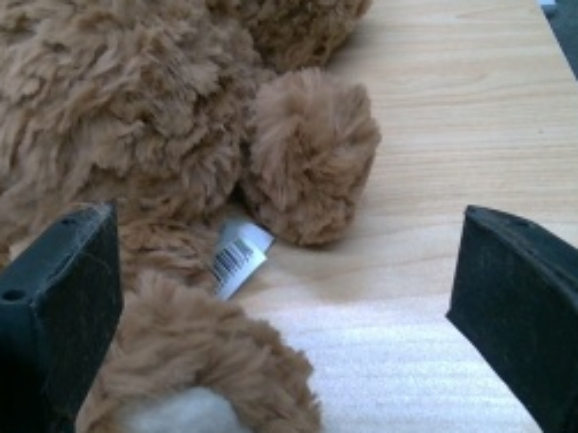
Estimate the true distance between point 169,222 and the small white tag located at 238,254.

1.7 in

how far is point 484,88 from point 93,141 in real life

7.8 in

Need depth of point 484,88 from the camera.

10.2 in

